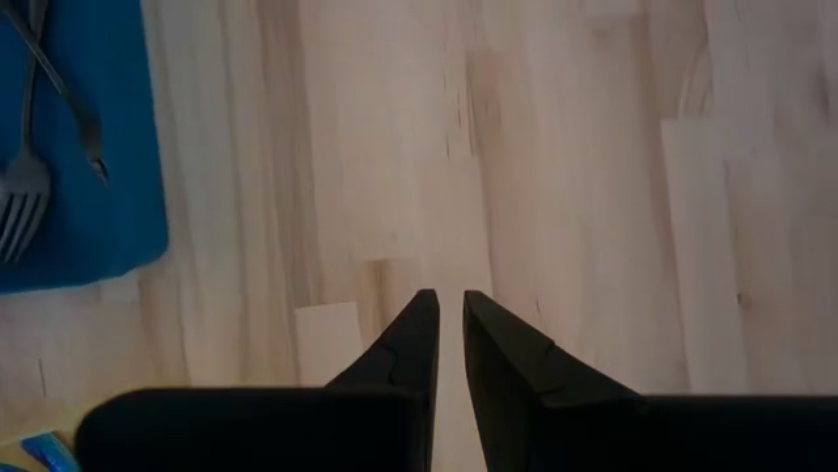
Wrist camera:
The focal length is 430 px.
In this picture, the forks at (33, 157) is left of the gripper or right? Left.
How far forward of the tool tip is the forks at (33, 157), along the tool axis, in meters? Roughly 0.165 meters.
